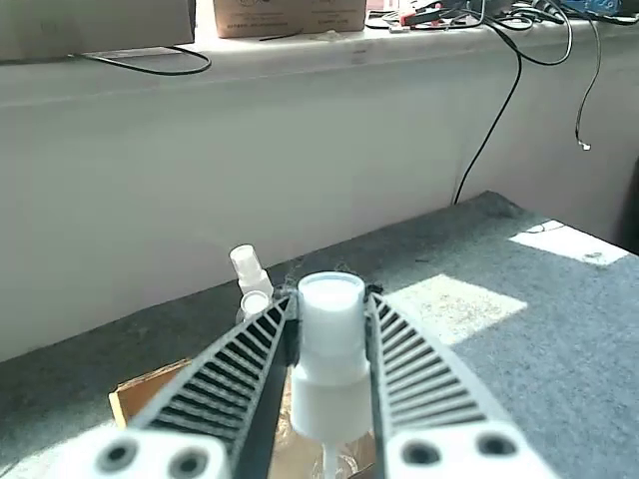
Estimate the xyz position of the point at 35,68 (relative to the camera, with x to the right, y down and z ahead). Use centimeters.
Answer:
(-20.2, -12.2, 32.3)

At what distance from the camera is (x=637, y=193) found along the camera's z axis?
1.141 m

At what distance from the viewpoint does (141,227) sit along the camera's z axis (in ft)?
1.482

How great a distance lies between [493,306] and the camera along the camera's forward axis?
497 mm

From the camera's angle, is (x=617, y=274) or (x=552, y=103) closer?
(x=617, y=274)

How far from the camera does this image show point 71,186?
40.0cm

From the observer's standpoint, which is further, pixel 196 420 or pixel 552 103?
pixel 552 103

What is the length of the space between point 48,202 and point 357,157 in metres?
0.344

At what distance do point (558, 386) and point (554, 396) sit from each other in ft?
0.046

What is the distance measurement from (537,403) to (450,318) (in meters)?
0.119

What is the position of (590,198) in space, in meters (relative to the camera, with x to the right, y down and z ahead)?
(0.602, -0.089, 1.002)

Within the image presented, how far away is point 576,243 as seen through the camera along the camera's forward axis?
2.008 feet

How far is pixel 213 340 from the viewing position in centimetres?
45.4

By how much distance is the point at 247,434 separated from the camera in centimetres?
8.6

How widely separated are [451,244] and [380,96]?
8.63 inches

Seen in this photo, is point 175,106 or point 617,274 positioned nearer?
point 175,106

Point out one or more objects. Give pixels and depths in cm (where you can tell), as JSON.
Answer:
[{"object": "capped bottles", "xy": [245, 261], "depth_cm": 32.7}, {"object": "sill carrying cables", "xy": [439, 42]}, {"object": "pale wall", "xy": [301, 160], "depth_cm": 52.6}, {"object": "box", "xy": [150, 394]}]

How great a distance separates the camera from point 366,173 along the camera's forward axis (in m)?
0.594
